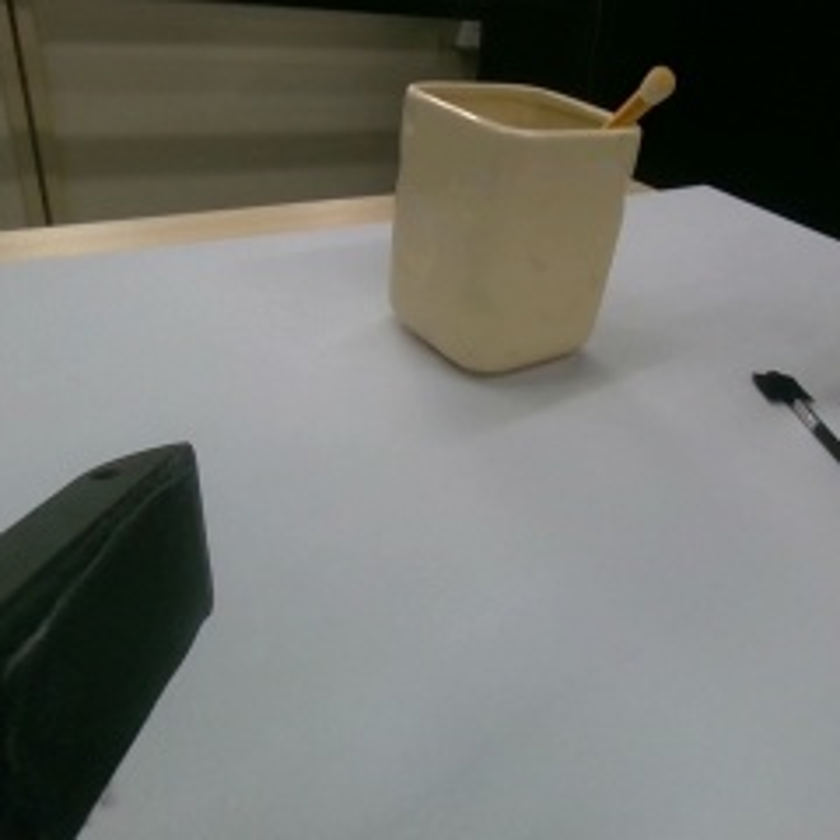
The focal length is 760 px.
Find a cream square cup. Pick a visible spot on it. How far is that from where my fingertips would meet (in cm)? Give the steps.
Where the fingertips would meet: pixel (555, 471), depth ≈ 11.4 cm
Cream square cup: pixel (512, 166), depth ≈ 28.7 cm
Forward = object depth - fingertip depth = 28.7 - 11.4 = 17.3 cm
Right of the fingertips ≈ -0.1 cm
Down from the fingertips ≈ -10.4 cm
Total distance = sqrt(forward^2 + right^2 + down^2) = sqrt(17.3^2 + (-0.1)^2 + (-10.4)^2) = 20.2 cm
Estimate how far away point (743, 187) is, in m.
1.237
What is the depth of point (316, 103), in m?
1.613
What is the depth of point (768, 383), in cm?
38.1
